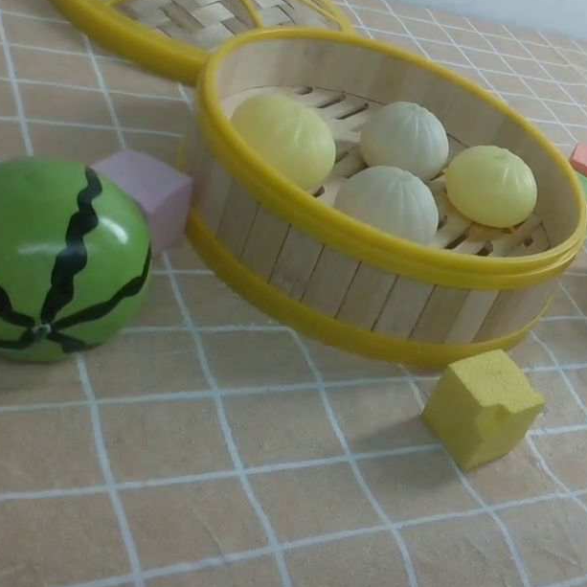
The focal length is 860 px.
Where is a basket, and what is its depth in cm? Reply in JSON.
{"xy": [414, 304], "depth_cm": 39.9}
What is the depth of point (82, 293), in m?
0.303
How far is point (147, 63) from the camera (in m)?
0.538
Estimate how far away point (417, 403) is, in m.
0.402
